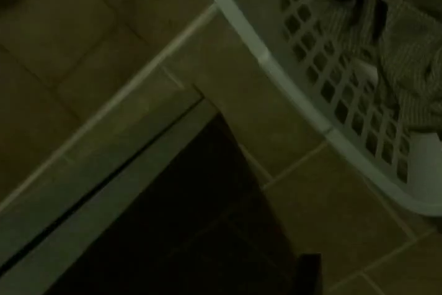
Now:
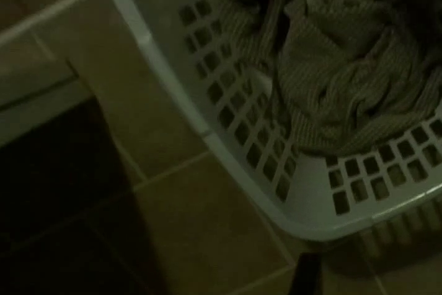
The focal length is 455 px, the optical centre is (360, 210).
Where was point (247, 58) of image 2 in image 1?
[349, 50]
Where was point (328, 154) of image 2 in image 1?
[439, 129]
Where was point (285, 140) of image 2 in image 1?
[395, 122]
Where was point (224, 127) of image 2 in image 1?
[341, 121]
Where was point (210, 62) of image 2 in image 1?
[318, 63]
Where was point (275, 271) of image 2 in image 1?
[399, 249]
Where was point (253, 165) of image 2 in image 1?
[372, 152]
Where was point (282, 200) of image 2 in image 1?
[404, 181]
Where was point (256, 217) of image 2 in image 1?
[375, 200]
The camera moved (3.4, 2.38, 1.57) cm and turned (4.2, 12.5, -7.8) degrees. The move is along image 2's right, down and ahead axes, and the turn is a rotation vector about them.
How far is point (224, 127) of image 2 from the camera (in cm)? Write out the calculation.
Match in image 1: (341, 121)
Lens distortion: small
Without the rotation = (341, 121) rotated by (-4.2, -12.5, 7.8) degrees = (251, 144)
Parallax in x = 251 − 224 = 27 px
Pixels from centre = 251 − 360 = -109 px
Depth = (focal length × move right − pixels from centre × move ahead) / parallax = (455 × 3.4 − (-109) × 1.57) / 27 = (1547 − (-171.13)) / 27 = 1718.13 / 27 = 63.6 cm
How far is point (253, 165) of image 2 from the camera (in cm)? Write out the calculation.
Match in image 1: (372, 152)
Lens distortion: small
Without the rotation = (372, 152) rotated by (-4.2, -12.5, 7.8) degrees = (278, 180)
Parallax in x = 278 − 253 = 25 px
Pixels from centre = 278 − 360 = -82 px
Depth = (focal length × move right − pixels from centre × move ahead) / parallax = (455 × 3.4 − (-82) × 1.57) / 25 = (1547 − (-128.74)) / 25 = 1675.74 / 25 = 67.0 cm
